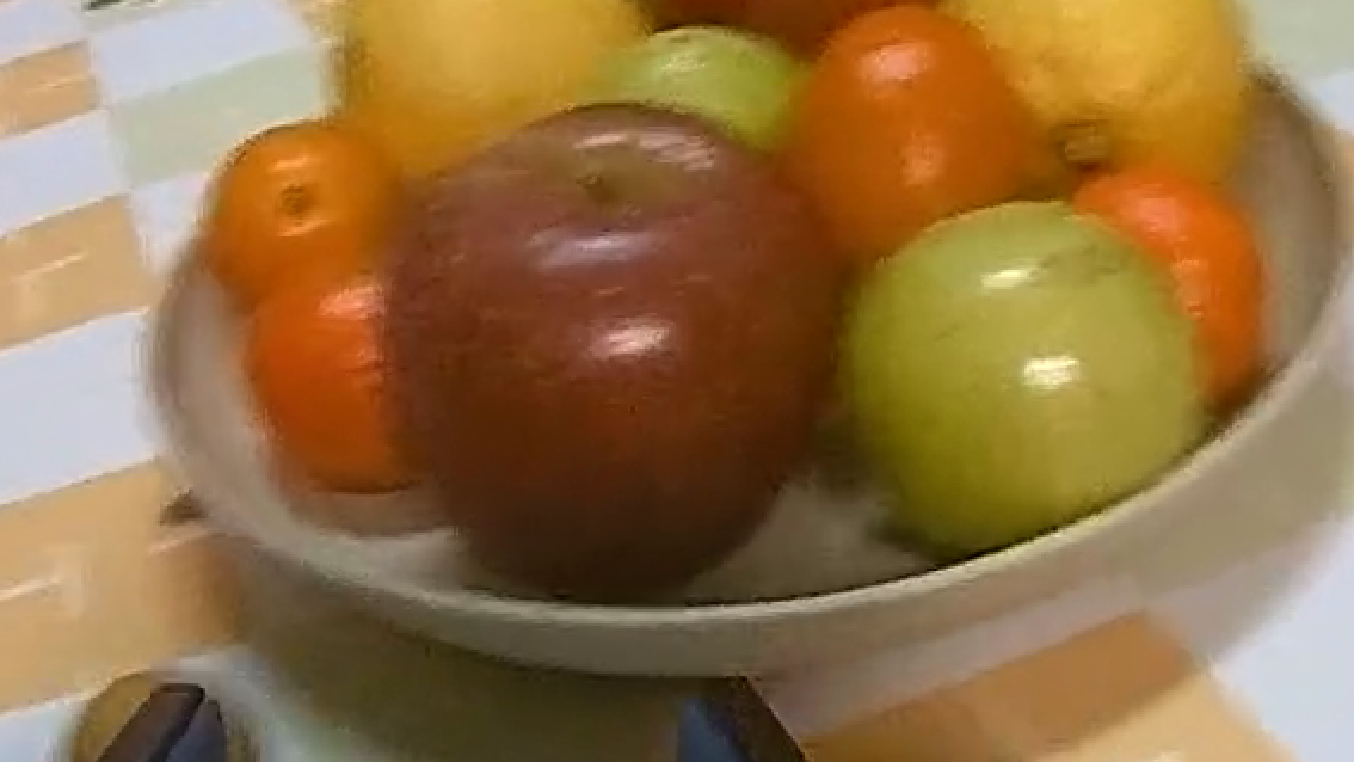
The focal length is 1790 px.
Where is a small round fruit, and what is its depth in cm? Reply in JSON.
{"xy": [299, 201], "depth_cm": 28.9}
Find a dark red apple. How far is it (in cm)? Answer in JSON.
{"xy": [619, 287], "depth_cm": 21.6}
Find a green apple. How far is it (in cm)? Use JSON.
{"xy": [1016, 364], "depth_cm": 20.4}
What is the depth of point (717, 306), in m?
0.21
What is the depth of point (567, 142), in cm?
23.5
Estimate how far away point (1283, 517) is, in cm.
22.9
